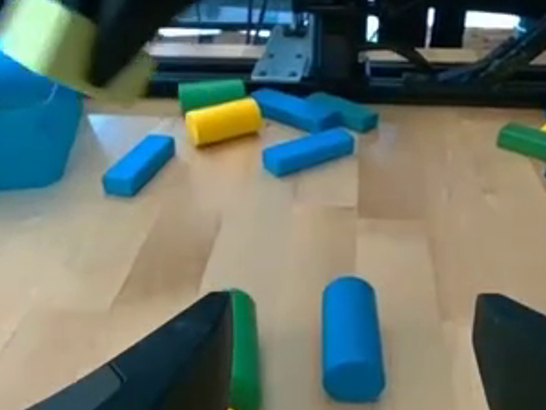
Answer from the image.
the blue cylinder seen at (350, 363) aperture needed ... 0.03 m.
straight-line distance the blue cylinder seen at (350, 363) to the yellow cylinder seen at (230, 121) ... 0.30 m.
the blue cylinder seen at (350, 363) major axis length ... 0.06 m.
